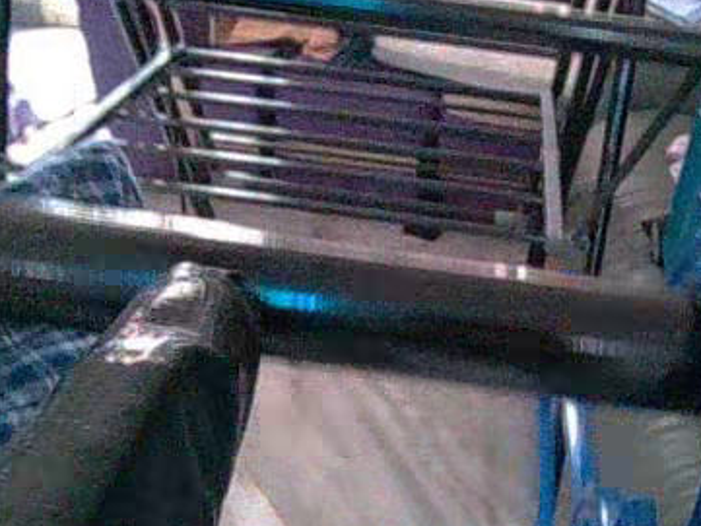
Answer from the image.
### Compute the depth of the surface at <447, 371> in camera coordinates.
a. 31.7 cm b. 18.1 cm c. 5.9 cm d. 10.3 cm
d.

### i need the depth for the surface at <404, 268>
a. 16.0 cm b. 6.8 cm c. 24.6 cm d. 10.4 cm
d.

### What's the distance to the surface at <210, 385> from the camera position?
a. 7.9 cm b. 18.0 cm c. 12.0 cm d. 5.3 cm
a.

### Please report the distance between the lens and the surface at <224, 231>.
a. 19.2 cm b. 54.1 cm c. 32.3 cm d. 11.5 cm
d.

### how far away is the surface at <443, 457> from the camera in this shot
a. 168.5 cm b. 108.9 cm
b.

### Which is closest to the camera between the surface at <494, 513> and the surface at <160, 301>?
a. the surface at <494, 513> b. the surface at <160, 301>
b.

